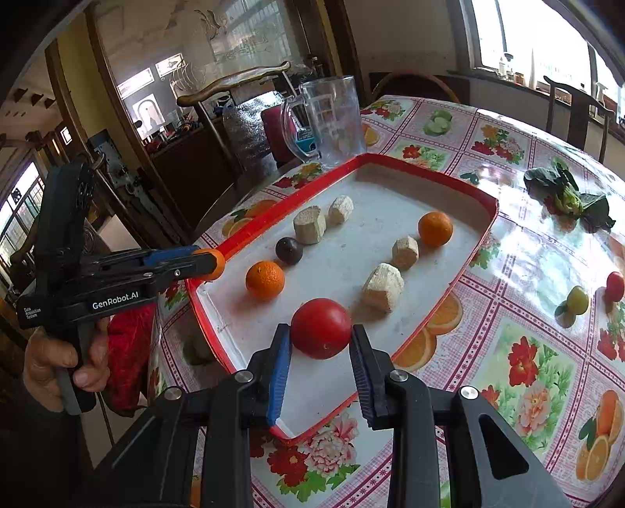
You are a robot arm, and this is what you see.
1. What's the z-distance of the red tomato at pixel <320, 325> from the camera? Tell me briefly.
Approximately 4.4 inches.
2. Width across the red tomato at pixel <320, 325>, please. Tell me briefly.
Looks like 1.2 inches.
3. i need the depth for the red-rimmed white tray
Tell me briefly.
Approximately 11.2 inches.
